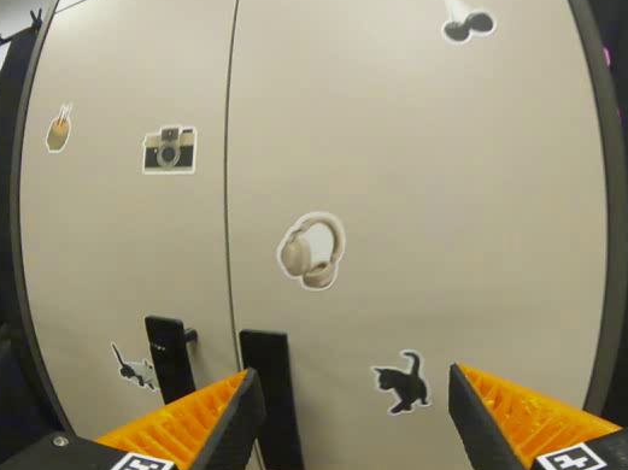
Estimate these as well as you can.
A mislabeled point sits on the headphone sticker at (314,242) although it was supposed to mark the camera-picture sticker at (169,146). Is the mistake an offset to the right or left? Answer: right
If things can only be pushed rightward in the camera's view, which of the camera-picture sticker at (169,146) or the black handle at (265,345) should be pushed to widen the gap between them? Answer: the black handle
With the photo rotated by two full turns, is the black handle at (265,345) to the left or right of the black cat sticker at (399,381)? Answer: left
